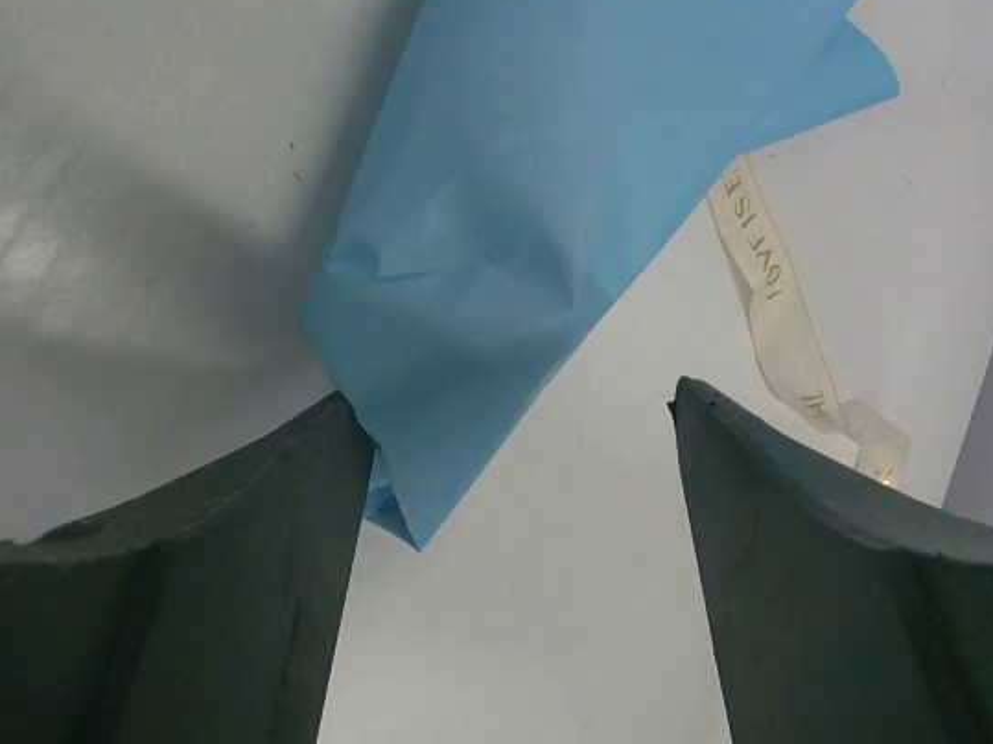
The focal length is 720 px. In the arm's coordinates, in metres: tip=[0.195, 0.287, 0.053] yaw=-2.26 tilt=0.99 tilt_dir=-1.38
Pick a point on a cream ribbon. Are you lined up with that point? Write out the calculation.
Cream ribbon: pixel (789, 352)
Where the gripper would land if it went straight down: (524, 390)
Gap right in the image: about 0.205 m
Gap up in the image: about -0.035 m (as if seen from straight overhead; perspective puts the point's pixel above the landing spot)
Image right, in the arm's axes = (cos(yaw), sin(yaw)) = (cos(-2.26), sin(-2.26)) = (-0.636, -0.772)
Image up, in the arm's axes = (-sin(yaw), cos(yaw)) = (0.772, -0.636)
Move = gap right * image right + gap up * image up = 0.205 * (-0.636, -0.772) + (-0.035) * (0.772, -0.636) = (-0.157, -0.136) m
Target = tip + move = (0.195, 0.287) + (-0.157, -0.136) = (0.038, 0.151) m
Length of the move = sqrt((-0.157)^2 + (-0.136)^2) = 0.208 m
Lined up (within 0.02 m)? 0.208 >= 0.02, so no
